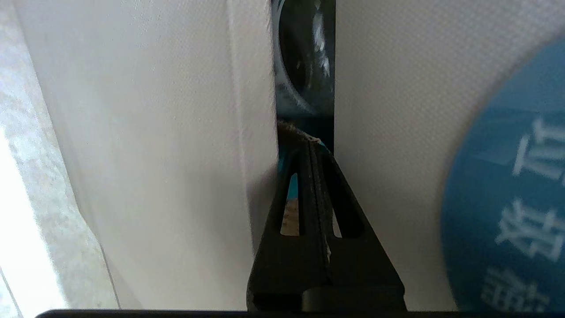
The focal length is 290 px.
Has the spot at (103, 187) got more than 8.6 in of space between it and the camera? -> Yes
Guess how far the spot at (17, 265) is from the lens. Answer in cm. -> 49.8 cm
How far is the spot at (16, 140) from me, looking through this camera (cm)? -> 46.5 cm
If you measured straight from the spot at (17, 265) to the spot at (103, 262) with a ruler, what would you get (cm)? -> 13.4 cm
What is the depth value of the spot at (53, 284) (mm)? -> 542 mm
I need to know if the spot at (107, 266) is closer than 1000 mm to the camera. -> Yes
